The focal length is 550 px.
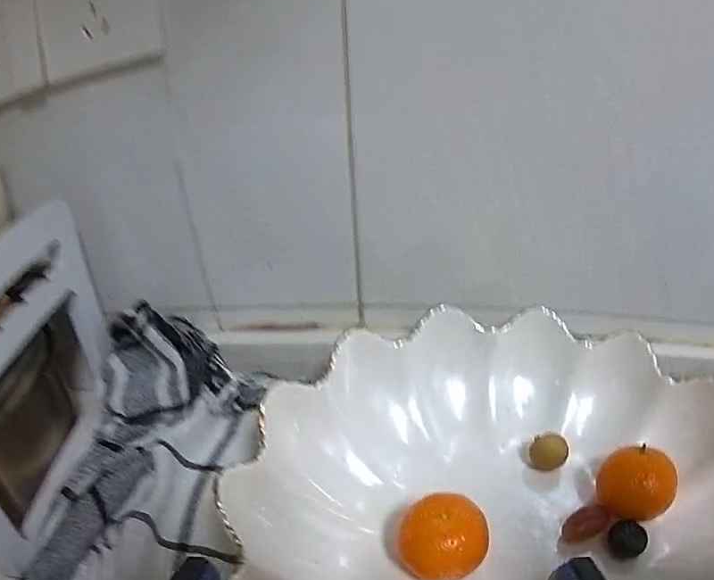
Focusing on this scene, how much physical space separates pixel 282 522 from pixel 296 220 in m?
0.187

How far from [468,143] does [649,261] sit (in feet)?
0.467

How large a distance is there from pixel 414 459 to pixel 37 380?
24.1 centimetres

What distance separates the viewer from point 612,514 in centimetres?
25.0

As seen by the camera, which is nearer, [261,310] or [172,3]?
[172,3]

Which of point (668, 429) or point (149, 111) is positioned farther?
point (149, 111)

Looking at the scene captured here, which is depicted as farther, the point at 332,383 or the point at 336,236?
the point at 336,236

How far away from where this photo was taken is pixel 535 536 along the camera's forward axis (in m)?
0.257

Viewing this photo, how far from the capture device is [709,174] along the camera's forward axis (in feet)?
0.956

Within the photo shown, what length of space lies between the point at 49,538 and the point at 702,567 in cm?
35.8

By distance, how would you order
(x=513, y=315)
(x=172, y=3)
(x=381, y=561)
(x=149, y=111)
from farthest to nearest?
(x=513, y=315)
(x=149, y=111)
(x=172, y=3)
(x=381, y=561)

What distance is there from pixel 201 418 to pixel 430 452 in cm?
15.5

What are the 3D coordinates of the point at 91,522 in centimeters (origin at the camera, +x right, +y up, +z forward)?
(-15.4, -12.3, 26.5)

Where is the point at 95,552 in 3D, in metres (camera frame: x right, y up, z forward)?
(-0.150, -0.138, 0.256)

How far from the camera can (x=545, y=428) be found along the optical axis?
31.6cm

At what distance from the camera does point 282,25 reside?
11.27 inches

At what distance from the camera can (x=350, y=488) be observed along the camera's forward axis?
0.905 ft

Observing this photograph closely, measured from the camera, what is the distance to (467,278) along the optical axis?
35.3 centimetres

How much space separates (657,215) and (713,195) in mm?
43

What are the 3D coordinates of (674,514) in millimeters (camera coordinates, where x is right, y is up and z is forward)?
(179, -117, 250)

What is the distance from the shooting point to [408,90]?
0.299 metres

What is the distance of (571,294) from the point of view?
34.8cm

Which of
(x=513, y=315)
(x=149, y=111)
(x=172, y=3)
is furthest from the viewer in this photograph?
(x=513, y=315)
